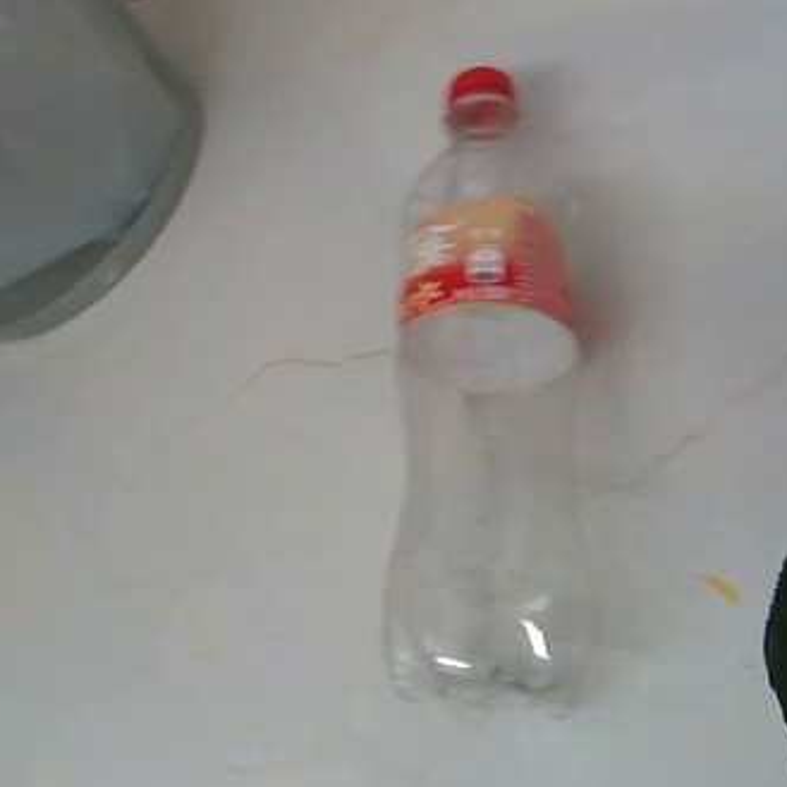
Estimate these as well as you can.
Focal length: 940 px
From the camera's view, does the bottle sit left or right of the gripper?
right
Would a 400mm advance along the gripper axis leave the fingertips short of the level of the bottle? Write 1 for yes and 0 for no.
0
